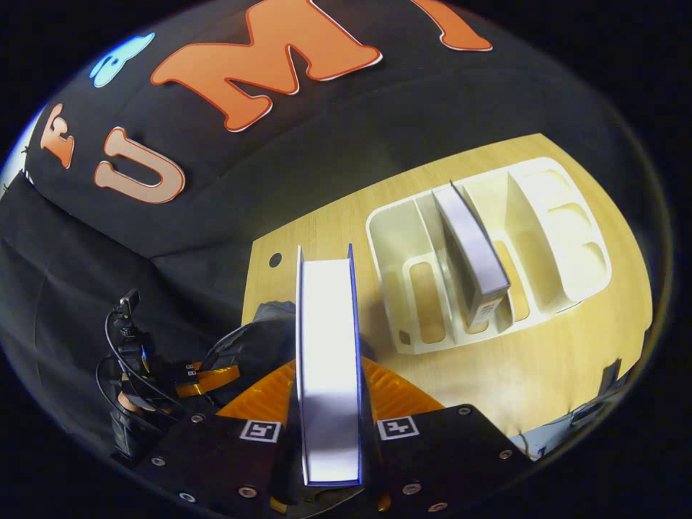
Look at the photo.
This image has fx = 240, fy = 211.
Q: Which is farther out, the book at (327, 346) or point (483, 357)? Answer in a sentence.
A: Between the book at (327, 346) and point (483, 357), the object deeper in the scene is point (483, 357).
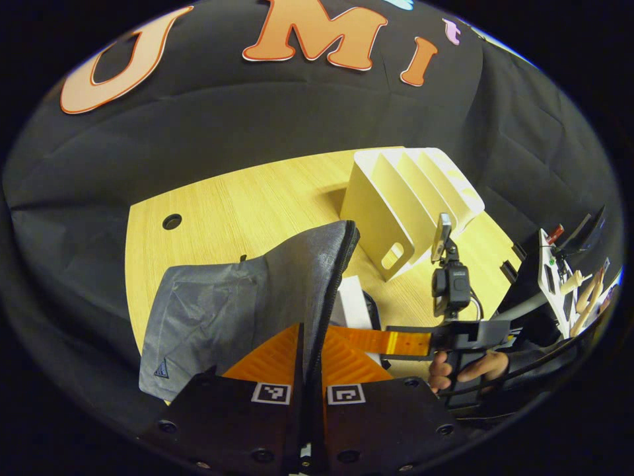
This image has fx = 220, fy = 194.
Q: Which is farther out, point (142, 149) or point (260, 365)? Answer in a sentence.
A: Between point (142, 149) and point (260, 365), the object deeper in the scene is point (142, 149).
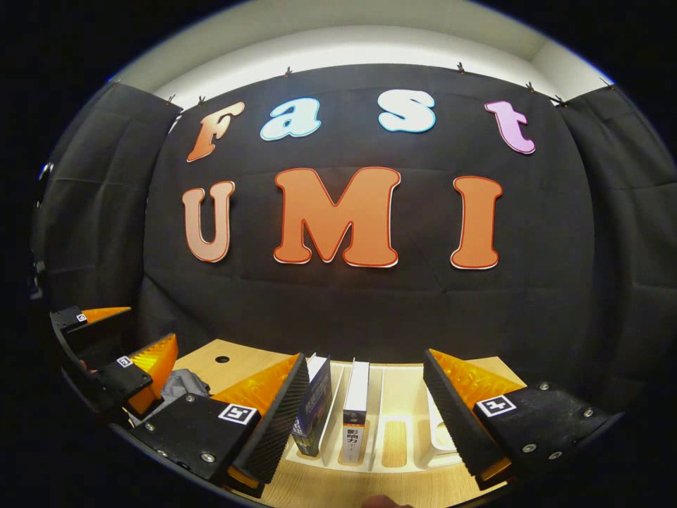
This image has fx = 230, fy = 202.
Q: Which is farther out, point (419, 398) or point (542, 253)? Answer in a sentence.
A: Between point (419, 398) and point (542, 253), the object deeper in the scene is point (542, 253).
